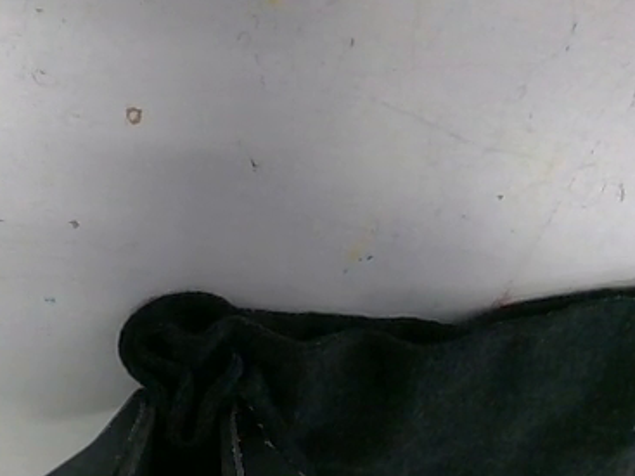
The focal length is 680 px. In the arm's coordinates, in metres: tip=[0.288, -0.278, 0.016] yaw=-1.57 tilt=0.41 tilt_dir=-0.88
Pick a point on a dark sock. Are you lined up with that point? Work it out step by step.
Dark sock: pixel (537, 409)
Spot straight below the gripper: (193, 406)
Error right in the image ≈ 0.099 m
Error up in the image ≈ -0.028 m
Image right, in the arm's axes = (cos(yaw), sin(yaw)) = (cos(-1.57), sin(-1.57)) = (0.001, -1.000)
Image up, in the arm's axes = (-sin(yaw), cos(yaw)) = (1.000, 0.001)
Move = error right × image right + error up × image up = 0.099 × (0.001, -1.000) + (-0.028) × (1.000, 0.001) = (-0.028, -0.099) m
Goal = tip + move = (0.288, -0.278) + (-0.028, -0.099) = (0.260, -0.377) m
Distance to move = √((-0.028)² + (-0.099)²) = 0.103 m
Lined up (within 0.02 m)? 0.103 ≥ 0.02, so no
